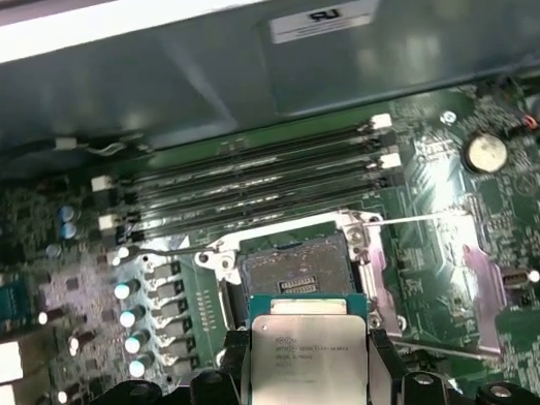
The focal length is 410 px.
Find the depth of the metal cover at (487,291). -> 21.5 centimeters
Determine the physical width of the coin battery at (487,150). -> 2.3 centimeters
I need the actual distance from the coin battery at (487,150) to the thin lever at (415,217), not the on-screen one. -> 5.2 centimeters
between the coin battery at (487,150) and the cpu at (306,363) which is further from camera -> The coin battery
